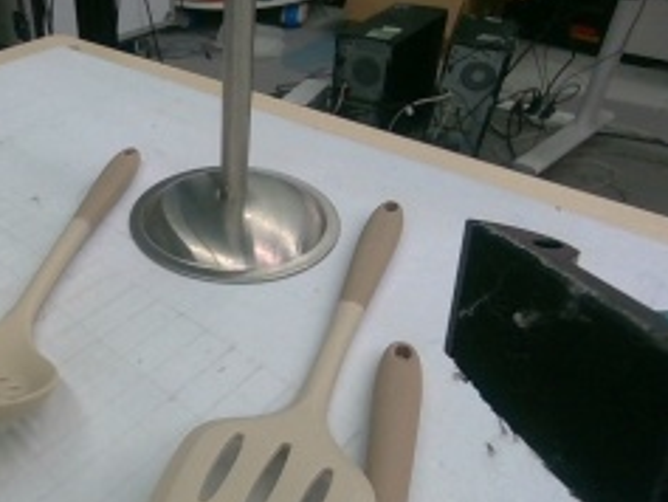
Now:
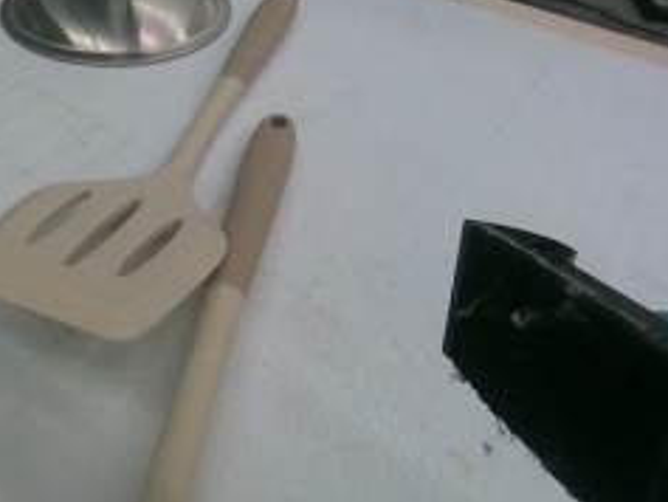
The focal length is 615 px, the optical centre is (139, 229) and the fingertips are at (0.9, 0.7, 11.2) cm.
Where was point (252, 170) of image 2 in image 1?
[385, 406]
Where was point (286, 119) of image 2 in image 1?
[409, 349]
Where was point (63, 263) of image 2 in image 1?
out of view
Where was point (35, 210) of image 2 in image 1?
[199, 458]
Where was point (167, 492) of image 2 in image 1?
out of view
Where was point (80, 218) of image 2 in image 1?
[240, 469]
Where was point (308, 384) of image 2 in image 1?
out of view
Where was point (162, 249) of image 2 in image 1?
out of view
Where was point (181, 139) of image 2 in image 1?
[311, 367]
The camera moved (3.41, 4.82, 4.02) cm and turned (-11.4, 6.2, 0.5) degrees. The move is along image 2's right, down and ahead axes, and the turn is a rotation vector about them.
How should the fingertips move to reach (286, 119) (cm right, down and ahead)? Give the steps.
Match in image 1: (409, 349)
Lens distortion: small
Corrected for the turn = (409, 349) rotated by (11.4, -6.2, -0.5) degrees = (329, 221)
Disparity in y = 221 − 119 = 102 px
Pixels from centre = 221 − 229 = -8 px
Depth = (focal length × move down − pixels from centre × move ahead) ÷ disparity = (615 × 4.82 − (-8) × 4.02) ÷ 102 = (2964.3 − (-32.16)) ÷ 102 = 2996.46 ÷ 102 = 29.4 cm
Right of the camera = (x − centre x) × depth ÷ focal length = (286 − 139) × 29.4 ÷ 615 = 7.0 cm
Down from the camera = (y − centre y) × depth ÷ focal length = (119 − 229) × 29.4 ÷ 615 = -5.3 cm
From the fingertips = (right, down, depth) − fingertips = (7.0, -5.3, 29.4) − (0.9, 0.7, 11.2) = (6.1, -6.0, 18.2) cm
Between the fingers? no
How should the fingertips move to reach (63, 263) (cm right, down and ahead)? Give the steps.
Match in image 1: out of view, so can't triangulate
Depth by eye ≈ 19.0 cm
Right of the camera = (x − centre x) × depth ÷ focal length = (63 − 139) × 19.0 ÷ 615 = -2.3 cm
Down from the camera = (y − centre y) × depth ÷ focal length = (263 − 229) × 19.0 ÷ 615 = 1.1 cm
From the fingertips = (right, down, depth) − fingertips = (-2.3, 1.1, 19.0) − (0.9, 0.7, 11.2) = (-3.2, 0.4, 7.8) cm
Between the fingers? no
